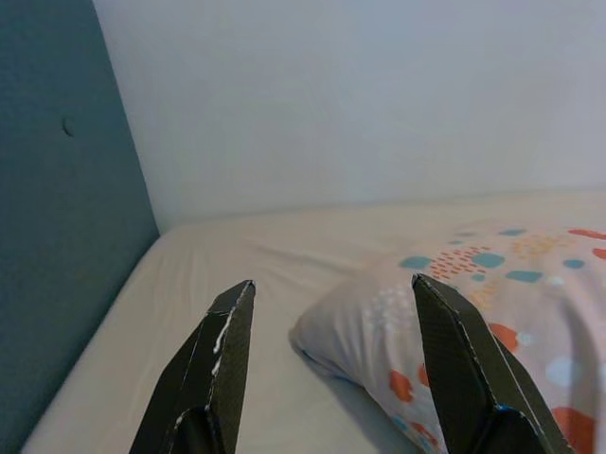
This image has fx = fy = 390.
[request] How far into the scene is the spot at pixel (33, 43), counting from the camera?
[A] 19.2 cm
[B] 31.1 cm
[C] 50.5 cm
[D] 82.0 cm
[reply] C
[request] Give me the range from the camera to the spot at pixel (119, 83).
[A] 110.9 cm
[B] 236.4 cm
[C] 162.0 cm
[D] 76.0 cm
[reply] D
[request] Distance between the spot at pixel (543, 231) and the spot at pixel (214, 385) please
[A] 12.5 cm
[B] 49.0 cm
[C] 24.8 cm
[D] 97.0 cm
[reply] B
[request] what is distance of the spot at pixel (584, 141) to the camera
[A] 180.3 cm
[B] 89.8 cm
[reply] B
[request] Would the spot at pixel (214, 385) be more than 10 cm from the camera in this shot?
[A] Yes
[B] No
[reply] B
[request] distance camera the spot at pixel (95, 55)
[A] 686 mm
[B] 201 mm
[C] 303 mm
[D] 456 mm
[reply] A
